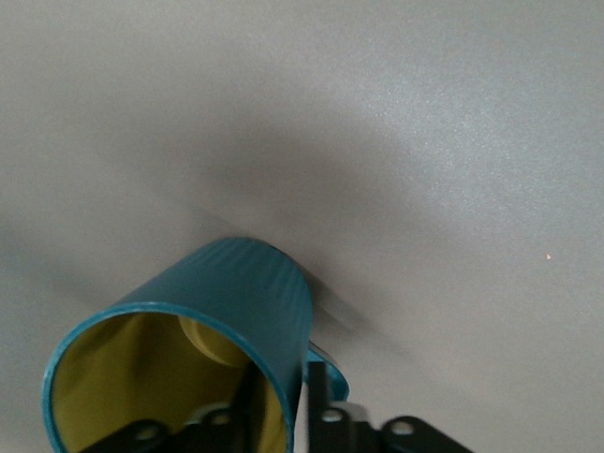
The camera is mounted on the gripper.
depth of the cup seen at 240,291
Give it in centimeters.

about 14.7 cm

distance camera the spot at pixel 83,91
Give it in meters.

about 0.204 m

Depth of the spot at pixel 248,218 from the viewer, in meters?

about 0.207 m

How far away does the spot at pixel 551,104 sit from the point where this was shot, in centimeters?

about 17.9 cm

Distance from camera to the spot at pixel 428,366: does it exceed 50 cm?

no

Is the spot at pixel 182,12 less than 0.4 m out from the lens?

yes

